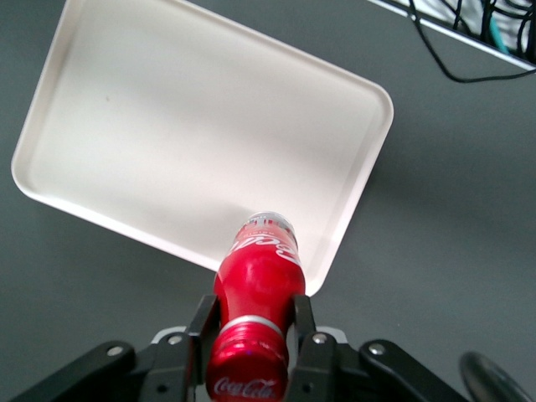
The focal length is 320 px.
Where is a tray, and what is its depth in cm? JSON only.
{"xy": [168, 126], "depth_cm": 36.9}
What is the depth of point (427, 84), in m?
0.37
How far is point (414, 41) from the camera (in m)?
0.37
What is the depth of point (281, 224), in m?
0.22
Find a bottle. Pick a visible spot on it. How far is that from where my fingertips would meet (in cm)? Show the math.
Where the fingertips would meet: pixel (251, 312), depth: about 15.5 cm
Bottle: pixel (258, 286), depth: about 13.8 cm
Ahead = object depth - fingertip depth = 13.8 - 15.5 = -1.7 cm
Right of the fingertips: about 0.4 cm
Down from the fingertips: about -1.7 cm
Total distance = sqrt(ahead^2 + right^2 + down^2) = sqrt((-1.7)^2 + 0.4^2 + (-1.7)^2) = 2.4 cm
